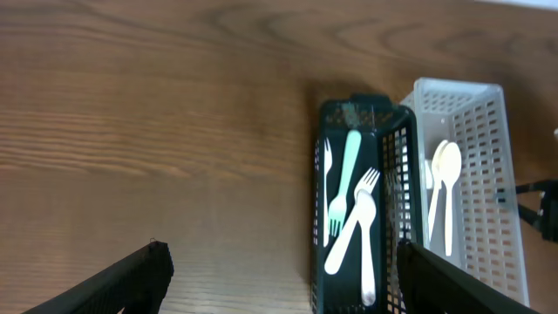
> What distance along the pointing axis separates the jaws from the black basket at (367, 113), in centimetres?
Still 29.2 centimetres.
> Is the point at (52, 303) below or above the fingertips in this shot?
In the shot, the point at (52, 303) is below the fingertips.
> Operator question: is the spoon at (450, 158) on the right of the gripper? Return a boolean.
true
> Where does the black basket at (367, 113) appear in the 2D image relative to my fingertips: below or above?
In the 2D image, the black basket at (367, 113) is above the fingertips.
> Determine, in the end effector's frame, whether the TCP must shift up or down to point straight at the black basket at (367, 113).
Move the gripper down.
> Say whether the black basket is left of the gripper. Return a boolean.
false
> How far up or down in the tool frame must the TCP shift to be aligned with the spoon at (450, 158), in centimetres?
You'd move 11.8 centimetres down.
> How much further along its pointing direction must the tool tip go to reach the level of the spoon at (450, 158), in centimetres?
About 31.4 centimetres, forward only.
